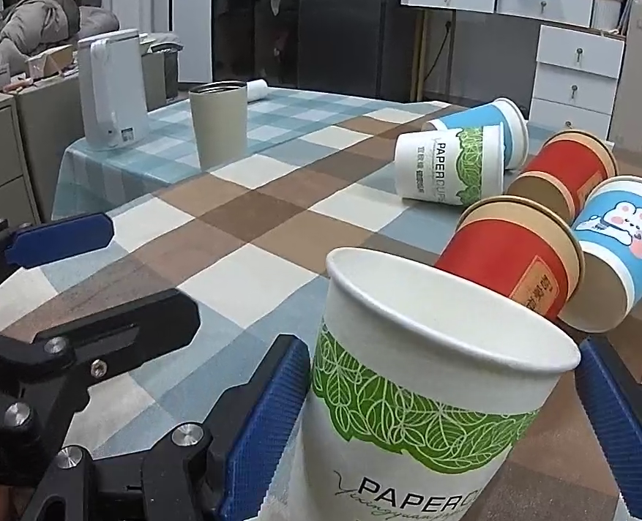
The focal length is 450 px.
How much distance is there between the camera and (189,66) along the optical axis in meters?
3.448

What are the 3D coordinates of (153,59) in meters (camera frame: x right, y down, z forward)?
(-0.514, -0.549, 1.142)

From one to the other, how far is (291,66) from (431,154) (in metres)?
2.808

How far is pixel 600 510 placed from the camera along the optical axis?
13.3 centimetres

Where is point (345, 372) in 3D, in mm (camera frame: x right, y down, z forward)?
(5, 25, 97)

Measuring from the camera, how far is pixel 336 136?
54.2 centimetres

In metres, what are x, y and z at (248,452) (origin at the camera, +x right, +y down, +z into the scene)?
(-0.016, 0.037, 0.082)

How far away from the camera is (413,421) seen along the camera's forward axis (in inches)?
3.50

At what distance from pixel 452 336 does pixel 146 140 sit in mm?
880

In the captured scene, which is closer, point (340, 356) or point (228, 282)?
point (340, 356)

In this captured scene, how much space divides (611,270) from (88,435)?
26.7cm

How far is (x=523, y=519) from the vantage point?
13.8 centimetres

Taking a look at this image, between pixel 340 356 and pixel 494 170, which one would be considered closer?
pixel 340 356

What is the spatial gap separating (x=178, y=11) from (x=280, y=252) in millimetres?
3812

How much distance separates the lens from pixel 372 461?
0.098 meters

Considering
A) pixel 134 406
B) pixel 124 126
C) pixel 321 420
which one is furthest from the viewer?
pixel 124 126

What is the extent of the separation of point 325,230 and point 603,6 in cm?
224.0

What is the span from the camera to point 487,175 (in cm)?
31.8

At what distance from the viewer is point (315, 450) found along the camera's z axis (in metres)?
0.111

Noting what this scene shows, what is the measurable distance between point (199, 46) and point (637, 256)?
3.732m

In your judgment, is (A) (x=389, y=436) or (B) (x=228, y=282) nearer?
(A) (x=389, y=436)

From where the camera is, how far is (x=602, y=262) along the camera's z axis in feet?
0.630

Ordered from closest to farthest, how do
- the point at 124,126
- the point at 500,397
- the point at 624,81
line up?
the point at 500,397 < the point at 124,126 < the point at 624,81
